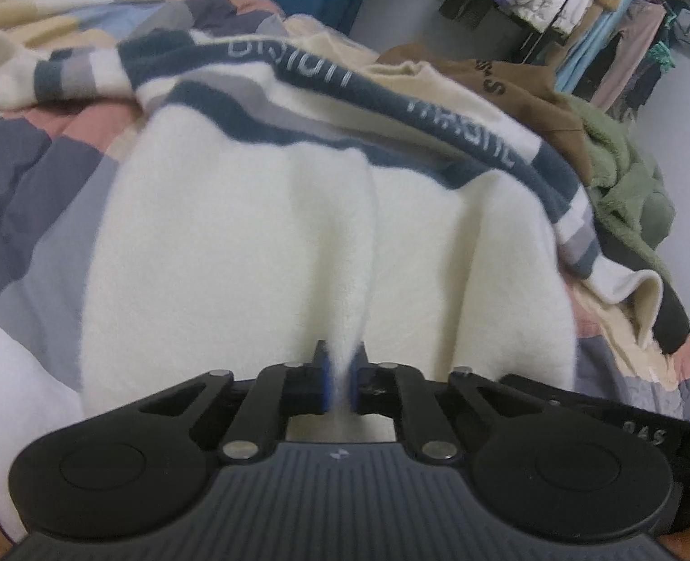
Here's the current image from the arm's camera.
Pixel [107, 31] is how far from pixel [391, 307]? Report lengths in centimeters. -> Roughly 59.8 centimeters
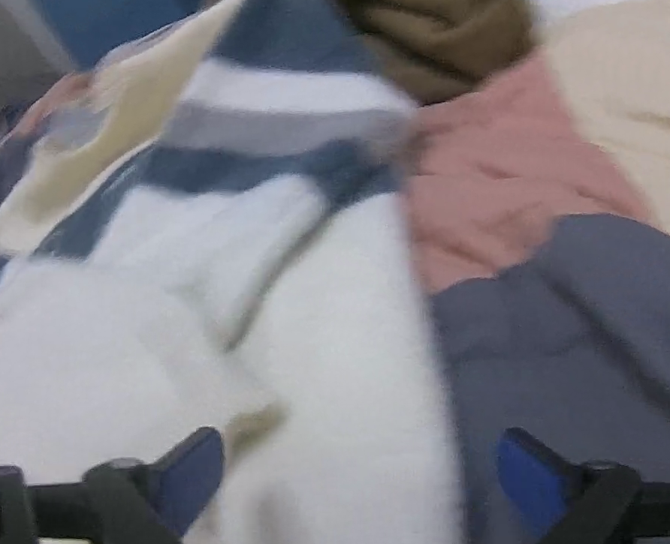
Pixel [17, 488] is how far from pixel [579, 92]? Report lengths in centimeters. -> Roughly 35.7 centimeters
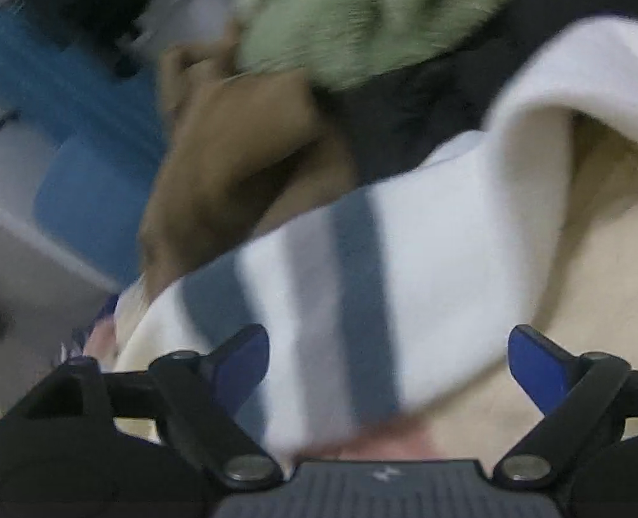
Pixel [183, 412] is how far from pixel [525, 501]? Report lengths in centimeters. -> Roughly 5.6 centimeters
